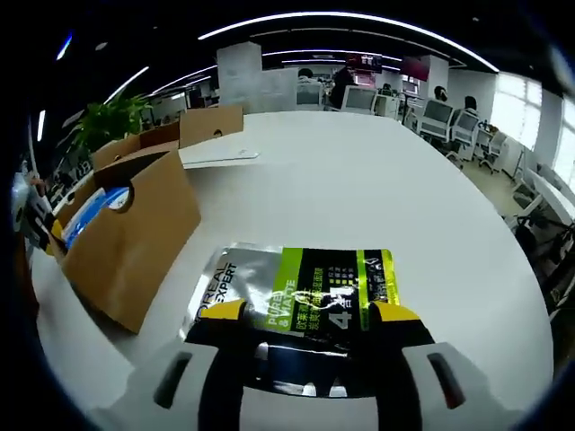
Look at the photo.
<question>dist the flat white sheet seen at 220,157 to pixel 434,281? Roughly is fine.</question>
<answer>41 centimetres</answer>
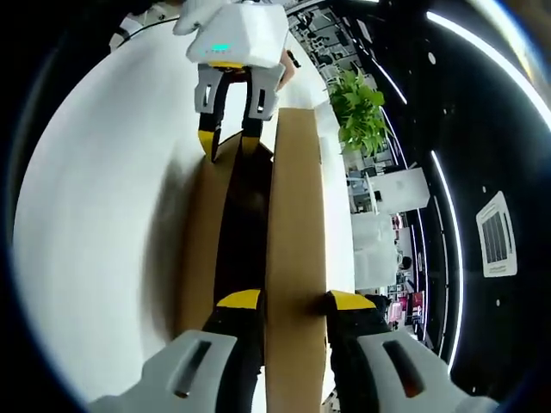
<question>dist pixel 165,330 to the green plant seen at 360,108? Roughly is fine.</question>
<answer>76 centimetres</answer>
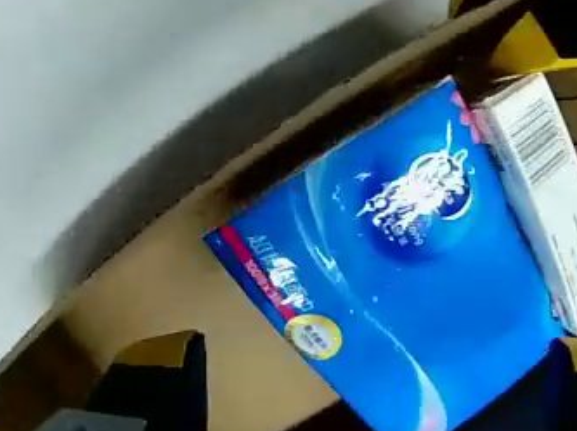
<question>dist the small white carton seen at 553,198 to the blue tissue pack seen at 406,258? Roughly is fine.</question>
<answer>6 centimetres</answer>
